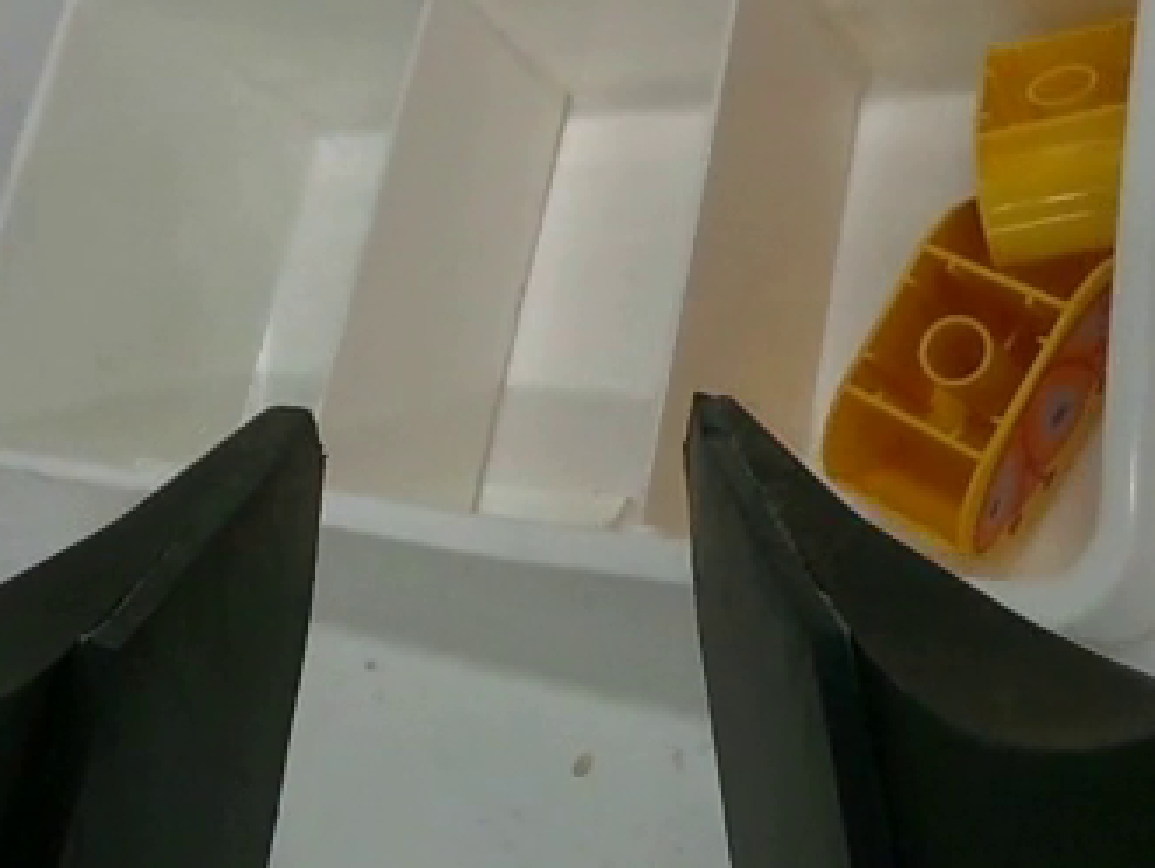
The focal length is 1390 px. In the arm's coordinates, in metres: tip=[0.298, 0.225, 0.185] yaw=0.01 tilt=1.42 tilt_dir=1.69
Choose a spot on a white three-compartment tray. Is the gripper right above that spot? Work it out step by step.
White three-compartment tray: at (484, 159)
Going straight down, the gripper lands at: (1003, 689)
Offset right in the image ≈ -0.095 m
Offset up in the image ≈ 0.133 m
Image right, in the arm's axes = (cos(yaw), sin(yaw)) = (cos(0.01), sin(0.01)) = (1.000, 0.010)
Image up, in the arm's axes = (-sin(yaw), cos(yaw)) = (-0.010, 1.000)
Move = offset right × image right + offset up × image up = -0.095 × (1.000, 0.010) + 0.133 × (-0.010, 1.000) = (-0.096, 0.132) m
Target = tip + move = (0.298, 0.225) + (-0.096, 0.132) = (0.202, 0.357) m
Distance to move = √((-0.096)² + 0.132²) = 0.163 m
Lined up (within 0.02 m)? 0.163 ≥ 0.02, so no
